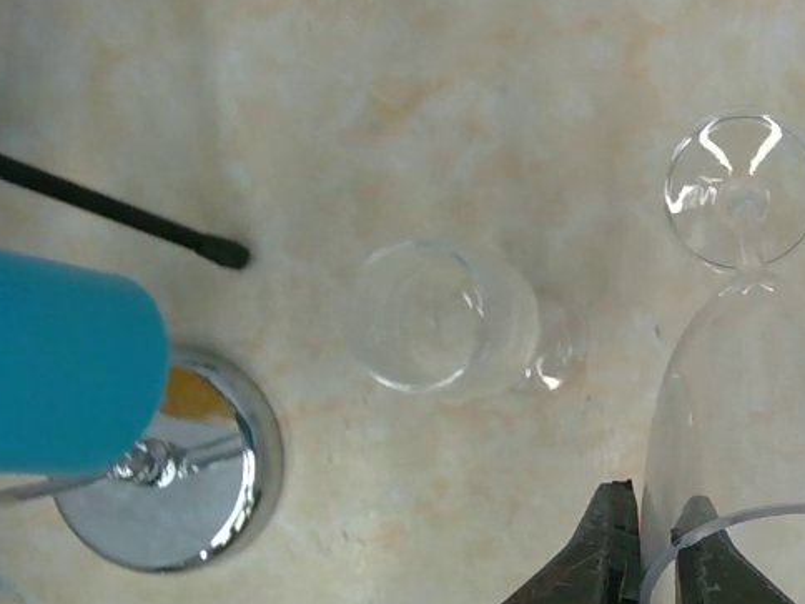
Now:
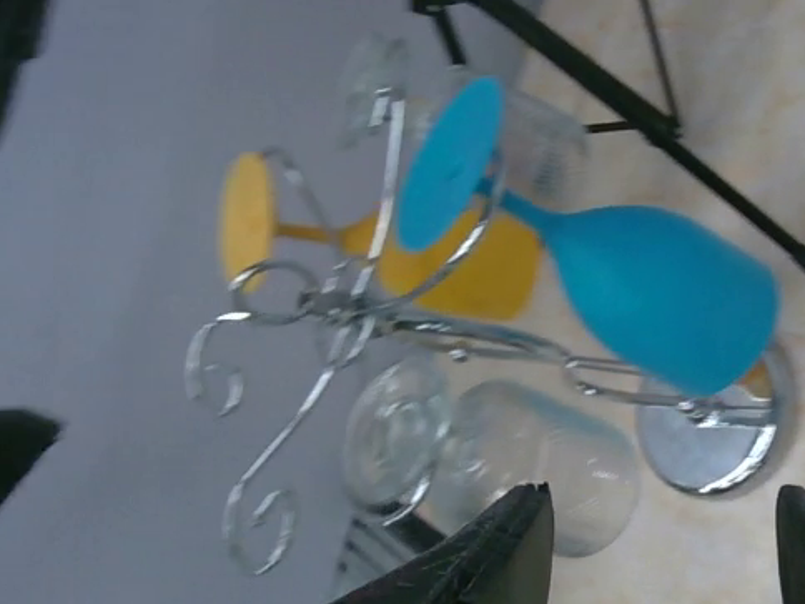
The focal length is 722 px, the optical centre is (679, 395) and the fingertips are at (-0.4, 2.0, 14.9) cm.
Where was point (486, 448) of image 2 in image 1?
out of view
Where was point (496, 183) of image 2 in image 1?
out of view
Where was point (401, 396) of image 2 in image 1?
out of view
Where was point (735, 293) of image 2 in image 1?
[96, 327]
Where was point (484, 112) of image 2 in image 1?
out of view
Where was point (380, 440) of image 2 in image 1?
out of view
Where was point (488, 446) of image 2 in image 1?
out of view
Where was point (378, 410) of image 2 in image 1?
out of view
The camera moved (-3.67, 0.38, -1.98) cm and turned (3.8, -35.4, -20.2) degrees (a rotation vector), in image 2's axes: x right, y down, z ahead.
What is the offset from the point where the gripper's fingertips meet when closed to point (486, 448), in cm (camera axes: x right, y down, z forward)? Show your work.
In image 1: out of view, so can't triangulate
Estimated depth ~ 28.5 cm
Right of the camera = (x - centre x) * depth / focal length = (486 - 679) * 28.5 / 722 = -7.6 cm
Down from the camera = (y - centre y) * depth / focal length = (448 - 395) * 28.5 / 722 = 2.1 cm
Offset = (right, down, depth) - fingertips = (-7.6, 2.1, 28.5) - (-0.4, 2.0, 14.9) = (-7.2, 0.1, 13.6) cm
If I closed now, would that point be between the fingertips? no
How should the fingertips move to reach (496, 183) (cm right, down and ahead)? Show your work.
In image 1: out of view, so can't triangulate
Estimated depth ~ 26.0 cm
Right of the camera = (x - centre x) * depth / focal length = (496 - 679) * 26.0 / 722 = -6.6 cm
Down from the camera = (y - centre y) * depth / focal length = (183 - 395) * 26.0 / 722 = -7.6 cm
Offset = (right, down, depth) - fingertips = (-6.6, -7.6, 26.0) - (-0.4, 2.0, 14.9) = (-6.2, -9.6, 11.1) cm
If I closed now, would that point be between the fingertips? no
